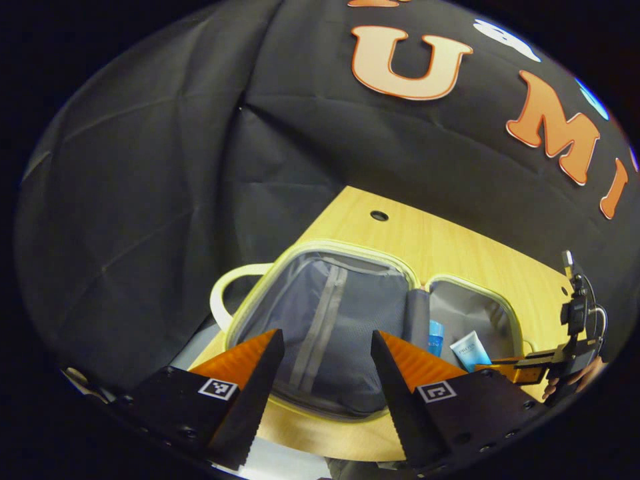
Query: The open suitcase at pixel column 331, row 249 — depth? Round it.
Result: 39 cm
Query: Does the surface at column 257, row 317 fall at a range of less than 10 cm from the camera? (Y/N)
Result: N
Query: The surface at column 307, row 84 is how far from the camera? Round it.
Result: 49 cm
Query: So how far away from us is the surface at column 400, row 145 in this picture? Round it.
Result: 56 cm
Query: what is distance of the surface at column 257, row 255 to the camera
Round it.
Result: 101 cm
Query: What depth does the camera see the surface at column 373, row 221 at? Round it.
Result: 59 cm
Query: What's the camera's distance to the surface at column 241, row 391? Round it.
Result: 7 cm
